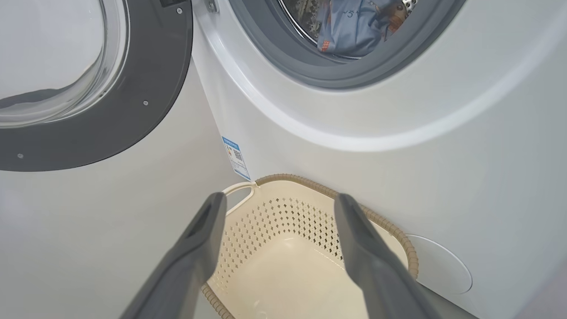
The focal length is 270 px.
> How far into the scene is the door near [83, 123], counting from the camera? Report lengths in centimeters. Tell me briefly.
39.6 cm, roughly.
> How far into the scene is the clothes near [356, 18], counting from the camera? Report lengths in centimeters. Tell me briefly.
35.3 cm, roughly.
> How far into the scene is the point at [283, 258], counting from the camera? Report lengths in centimeters. Tell me briefly.
49.3 cm, roughly.
> How far into the scene is the washing machine near [417, 151], counting from the camera? Report lengths in centimeters. Tell me briefly.
27.5 cm, roughly.
> How far into the scene is the point at [565, 227], counting from the camera? Report lengths in centimeters. Tell me briefly.
21.4 cm, roughly.
> How far into the scene is the point at [538, 278], counting from the camera? Report lengths in centimeters. Tell me briefly.
25.4 cm, roughly.
> How far is the clothes near [356, 18] from the point at [494, 298]? Report lengths in centimeters. Answer in a sentence.
It comes to 36.9 cm.
> Tell me the distance between the point at [406, 35] and the point at [283, 258]. Report lengths in centimeters. Tell me briefly.
Somewhere around 39.9 cm.
